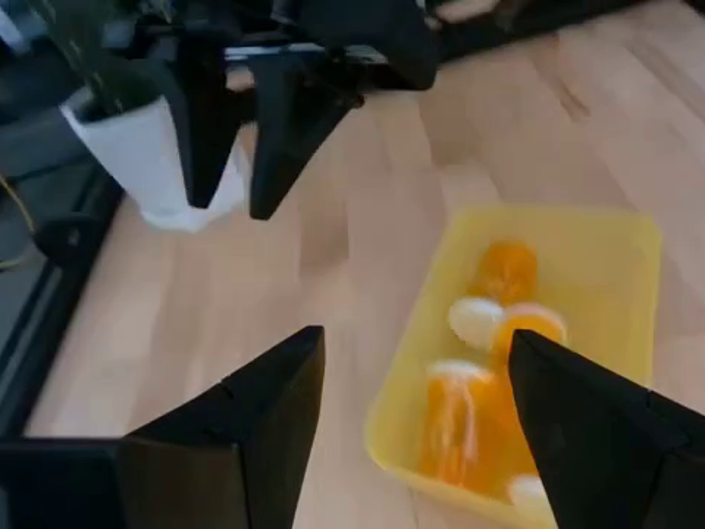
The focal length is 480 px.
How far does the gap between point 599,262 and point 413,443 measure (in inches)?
6.88

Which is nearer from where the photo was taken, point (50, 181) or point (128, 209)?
point (128, 209)

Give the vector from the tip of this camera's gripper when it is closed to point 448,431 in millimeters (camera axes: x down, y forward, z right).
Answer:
(71, 147, 37)

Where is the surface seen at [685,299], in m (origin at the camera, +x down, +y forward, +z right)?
(0.023, 0.305, 0.223)

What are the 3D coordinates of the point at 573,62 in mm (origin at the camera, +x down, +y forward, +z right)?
(-228, 525, 250)

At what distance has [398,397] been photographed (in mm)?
272

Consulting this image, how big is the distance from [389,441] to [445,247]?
0.133m

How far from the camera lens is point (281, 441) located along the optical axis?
3.01 inches

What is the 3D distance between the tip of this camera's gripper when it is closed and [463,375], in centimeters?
17.2

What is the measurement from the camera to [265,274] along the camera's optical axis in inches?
17.48

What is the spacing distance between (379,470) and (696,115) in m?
0.414

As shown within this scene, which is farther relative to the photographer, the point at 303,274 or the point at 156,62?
the point at 303,274

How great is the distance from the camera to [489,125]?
49.2 centimetres

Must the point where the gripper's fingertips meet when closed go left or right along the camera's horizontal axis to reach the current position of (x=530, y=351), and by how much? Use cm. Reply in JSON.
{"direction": "right", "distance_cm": 1.9}

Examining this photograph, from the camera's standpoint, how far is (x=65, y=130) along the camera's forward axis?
3.275 metres

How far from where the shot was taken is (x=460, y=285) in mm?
330

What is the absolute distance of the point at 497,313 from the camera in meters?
0.289

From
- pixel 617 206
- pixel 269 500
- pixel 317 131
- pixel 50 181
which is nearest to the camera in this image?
pixel 269 500

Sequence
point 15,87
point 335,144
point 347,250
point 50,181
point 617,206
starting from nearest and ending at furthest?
point 617,206 → point 347,250 → point 335,144 → point 50,181 → point 15,87

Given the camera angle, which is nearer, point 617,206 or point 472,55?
point 617,206

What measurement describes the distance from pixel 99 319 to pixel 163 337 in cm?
9.0

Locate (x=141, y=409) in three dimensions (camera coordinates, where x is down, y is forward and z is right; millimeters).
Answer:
(115, 382, -167)

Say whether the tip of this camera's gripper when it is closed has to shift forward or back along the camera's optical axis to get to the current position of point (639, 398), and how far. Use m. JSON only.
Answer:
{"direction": "back", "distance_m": 0.041}

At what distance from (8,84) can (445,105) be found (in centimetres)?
361.6

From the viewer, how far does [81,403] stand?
0.406 metres

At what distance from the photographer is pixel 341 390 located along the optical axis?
1.115ft

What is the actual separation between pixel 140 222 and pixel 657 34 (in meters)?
0.626
